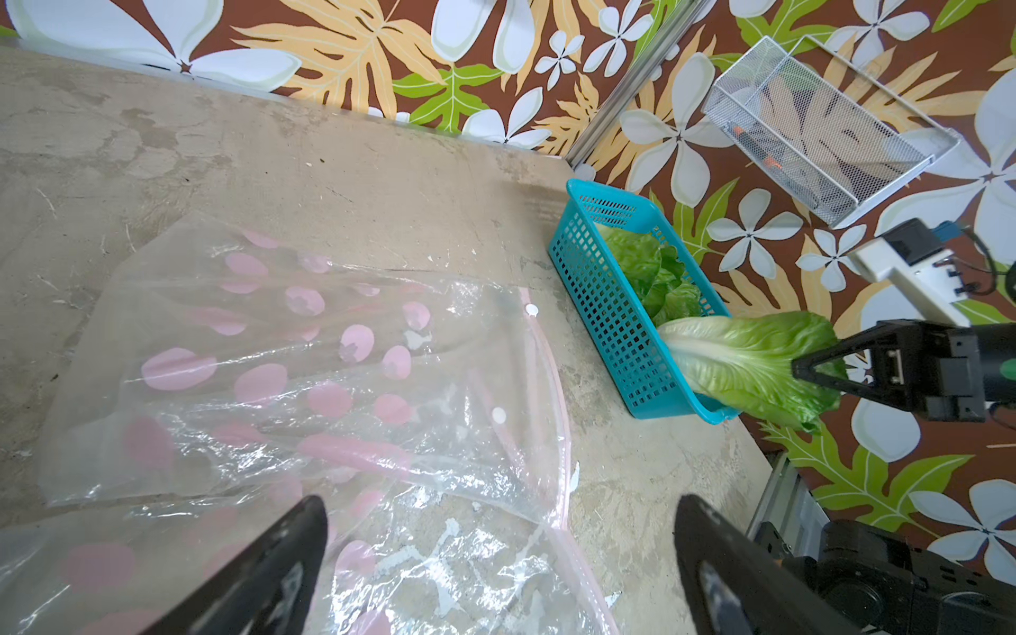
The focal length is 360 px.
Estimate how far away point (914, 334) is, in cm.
29.0
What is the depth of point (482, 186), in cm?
57.8
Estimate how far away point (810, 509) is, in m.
0.612
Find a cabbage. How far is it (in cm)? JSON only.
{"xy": [735, 355], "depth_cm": 38.9}
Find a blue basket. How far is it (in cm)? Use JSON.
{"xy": [651, 382], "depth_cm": 44.0}
